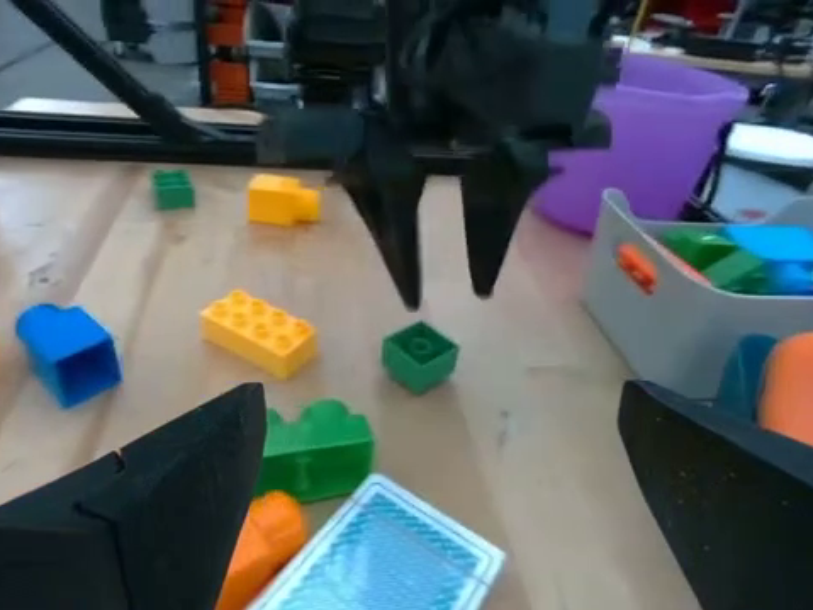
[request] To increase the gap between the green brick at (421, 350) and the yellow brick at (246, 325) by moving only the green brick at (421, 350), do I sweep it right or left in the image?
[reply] Right.
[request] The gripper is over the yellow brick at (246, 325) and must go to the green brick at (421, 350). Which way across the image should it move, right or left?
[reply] Right.
